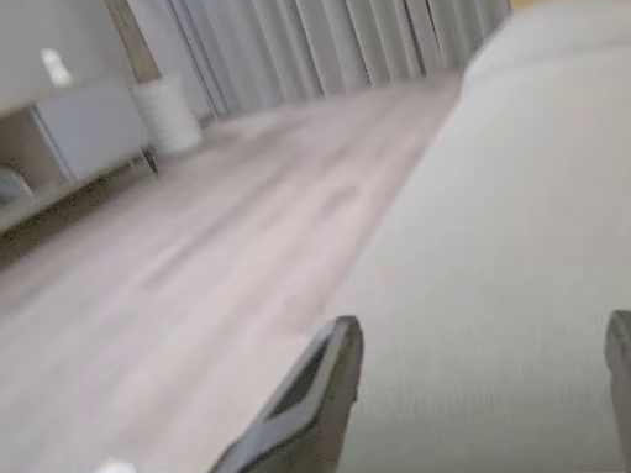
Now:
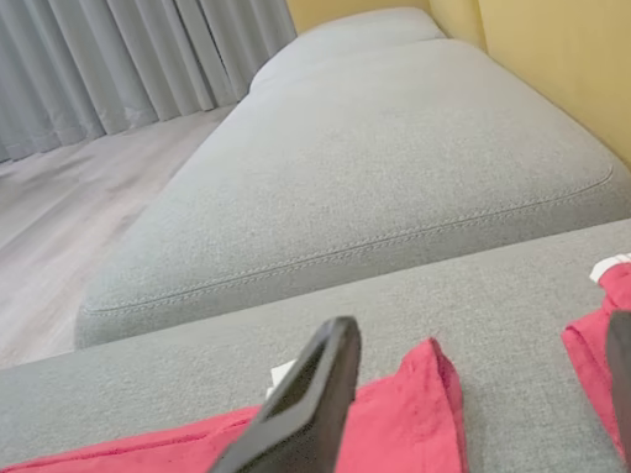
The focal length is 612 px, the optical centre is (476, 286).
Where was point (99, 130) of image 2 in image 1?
[318, 91]
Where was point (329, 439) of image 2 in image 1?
on the gripper
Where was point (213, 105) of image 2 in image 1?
[420, 73]
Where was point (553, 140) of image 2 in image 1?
out of view
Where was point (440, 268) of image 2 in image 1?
out of view
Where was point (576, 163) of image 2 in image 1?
out of view
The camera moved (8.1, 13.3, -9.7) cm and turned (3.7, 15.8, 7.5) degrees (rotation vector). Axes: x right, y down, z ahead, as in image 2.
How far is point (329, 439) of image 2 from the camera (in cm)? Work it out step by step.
Same point in image 1: it moves with the camera, so can't triangulate
Depth by eye ≈ 9.2 cm
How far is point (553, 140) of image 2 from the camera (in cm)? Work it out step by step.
Same point in image 1: out of view, so can't triangulate
Depth by eye ≈ 62.4 cm
